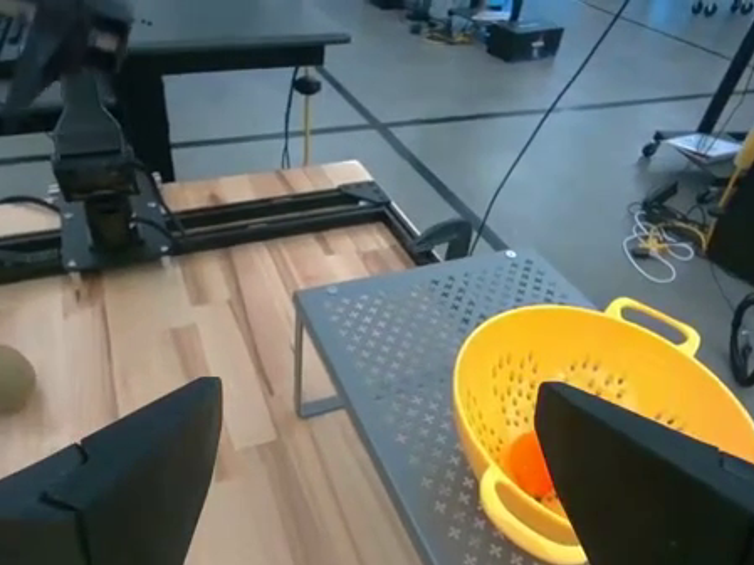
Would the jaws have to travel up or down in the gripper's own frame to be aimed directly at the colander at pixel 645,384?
Down.
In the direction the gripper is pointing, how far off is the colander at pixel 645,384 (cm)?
19.1 cm.
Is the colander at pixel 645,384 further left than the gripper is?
No.
